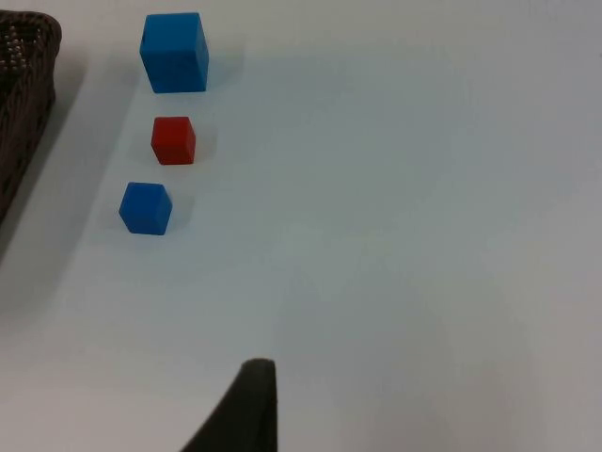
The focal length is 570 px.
Prompt: Pushing the small blue block at (145, 211) rightward: does that bring it nearer the image centre?
Response: yes

Prompt: Which is horizontally closer to the right edge of the image, the small blue block at (145, 211) or the basket weave?
Response: the small blue block

Prompt: With y measured downward from the top of the image, whose center has the lower y number, the basket weave or the red block at (174, 140)?
Response: the basket weave

Prompt: If the image were displayed upside down on a monitor, which of the red block at (174, 140) or the basket weave would a viewer see further up the screen?
Response: the red block

